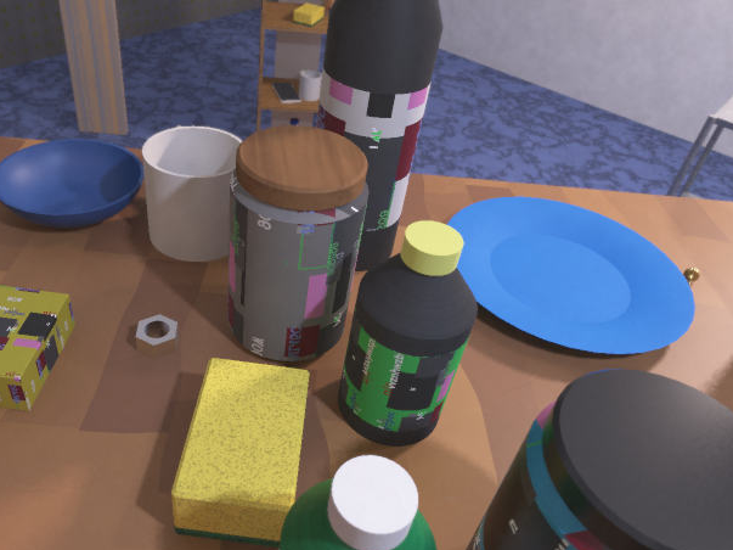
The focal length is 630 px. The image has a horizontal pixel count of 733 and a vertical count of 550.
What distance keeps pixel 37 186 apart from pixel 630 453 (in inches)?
19.57

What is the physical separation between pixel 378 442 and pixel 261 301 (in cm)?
11.2

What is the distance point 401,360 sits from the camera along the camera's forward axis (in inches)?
13.25

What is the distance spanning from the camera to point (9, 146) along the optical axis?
57.6 centimetres

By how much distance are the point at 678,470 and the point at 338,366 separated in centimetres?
23.8

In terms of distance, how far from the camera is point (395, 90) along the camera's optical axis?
41.6 centimetres

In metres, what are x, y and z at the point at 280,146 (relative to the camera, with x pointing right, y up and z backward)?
(-0.051, 0.076, -0.368)

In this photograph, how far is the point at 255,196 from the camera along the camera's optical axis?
34.6cm

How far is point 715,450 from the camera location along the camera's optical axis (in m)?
0.233

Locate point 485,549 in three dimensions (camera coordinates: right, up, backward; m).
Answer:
(0.050, -0.118, -0.273)

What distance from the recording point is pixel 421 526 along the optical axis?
23.9 cm

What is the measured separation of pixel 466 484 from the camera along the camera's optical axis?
371mm

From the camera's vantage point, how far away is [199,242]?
477 millimetres

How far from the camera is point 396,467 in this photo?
0.225 meters

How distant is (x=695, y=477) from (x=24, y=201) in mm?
502

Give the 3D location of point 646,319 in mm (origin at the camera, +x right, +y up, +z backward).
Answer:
(212, -34, -502)
